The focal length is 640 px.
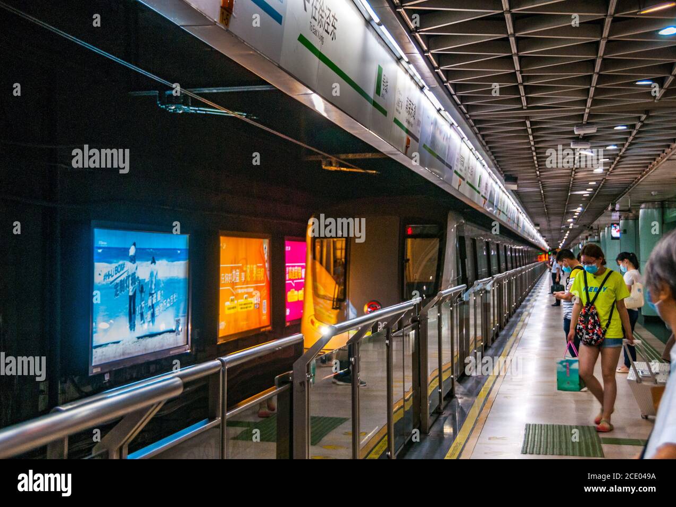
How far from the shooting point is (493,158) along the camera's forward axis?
13.3m

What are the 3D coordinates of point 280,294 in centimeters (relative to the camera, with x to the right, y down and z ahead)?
(-97, 68, 1066)

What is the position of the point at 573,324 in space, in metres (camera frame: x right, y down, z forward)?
(2.24, 0.67, 6.11)

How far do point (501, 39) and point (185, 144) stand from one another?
4.04 metres

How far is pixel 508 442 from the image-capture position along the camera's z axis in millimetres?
5300

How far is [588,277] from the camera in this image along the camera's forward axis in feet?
18.6

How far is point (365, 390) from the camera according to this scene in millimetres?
4004

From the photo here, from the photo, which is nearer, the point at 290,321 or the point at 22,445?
the point at 22,445

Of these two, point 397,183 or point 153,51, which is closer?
point 153,51

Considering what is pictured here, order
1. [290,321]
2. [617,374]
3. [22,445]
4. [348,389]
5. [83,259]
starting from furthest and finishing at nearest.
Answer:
[290,321], [617,374], [83,259], [348,389], [22,445]

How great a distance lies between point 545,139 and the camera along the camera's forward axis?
1114 centimetres

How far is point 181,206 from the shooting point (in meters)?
7.91

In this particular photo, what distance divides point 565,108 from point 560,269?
9.74 metres

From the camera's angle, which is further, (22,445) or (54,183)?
(54,183)

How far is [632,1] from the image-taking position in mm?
5298

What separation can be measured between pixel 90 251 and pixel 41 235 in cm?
51

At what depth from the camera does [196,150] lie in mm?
8379

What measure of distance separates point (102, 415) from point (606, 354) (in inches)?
190

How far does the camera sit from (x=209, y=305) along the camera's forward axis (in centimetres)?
844

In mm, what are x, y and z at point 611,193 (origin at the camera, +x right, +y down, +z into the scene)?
(8469, -1845, 19846)

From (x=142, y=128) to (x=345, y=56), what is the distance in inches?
123

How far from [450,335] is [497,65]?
119 inches

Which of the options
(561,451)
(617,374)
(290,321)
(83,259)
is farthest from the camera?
(290,321)
